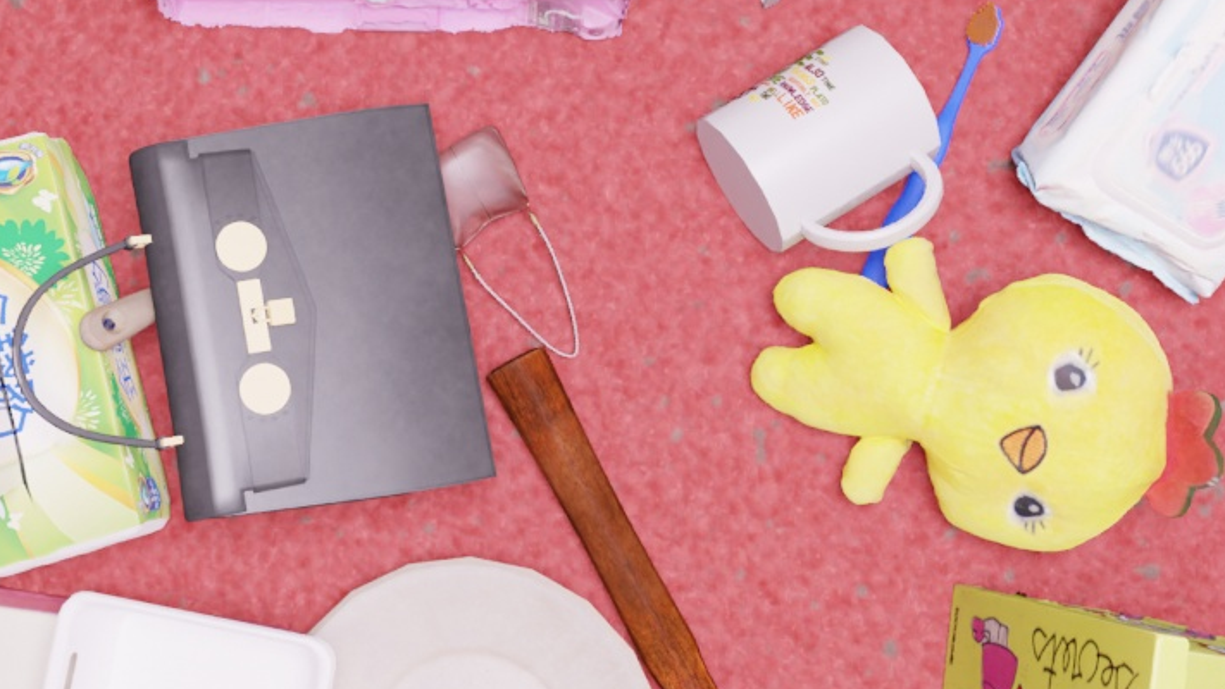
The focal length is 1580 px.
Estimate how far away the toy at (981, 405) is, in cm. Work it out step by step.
Edge pixels: (766, 348), (1219, 477)
Actual span ≈ 22.1 cm
Span in pixels = √((1219 - 766)² + (477 - 348)²) = 471 px
Depth = focal length × actual span / span in pixels = 1580 × 22.1 / 471 = 74.1 cm
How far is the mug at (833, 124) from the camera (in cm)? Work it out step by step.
Edge pixels: (738, 217), (929, 101)
Actual span ≈ 10.7 cm
Span in pixels = √((929 - 738)² + (217 - 101)²) = 223 px
Depth = focal length × actual span / span in pixels = 1580 × 10.7 / 223 = 75.8 cm
